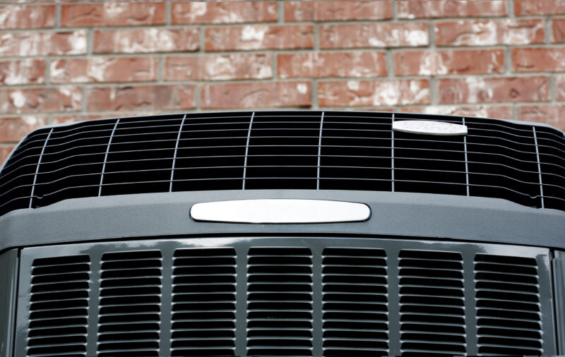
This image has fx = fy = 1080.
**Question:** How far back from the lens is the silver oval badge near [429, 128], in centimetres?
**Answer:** 136.7 cm from the camera.

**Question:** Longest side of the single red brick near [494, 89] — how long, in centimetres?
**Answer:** It measures roughly 20.0 cm.

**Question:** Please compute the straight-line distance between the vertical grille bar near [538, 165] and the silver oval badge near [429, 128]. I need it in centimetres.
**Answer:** I'd say 14.2 cm.

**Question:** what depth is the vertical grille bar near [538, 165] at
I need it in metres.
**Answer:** Depth: 1.342 m.

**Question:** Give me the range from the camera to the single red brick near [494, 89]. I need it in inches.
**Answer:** About 78.2 in from the camera.

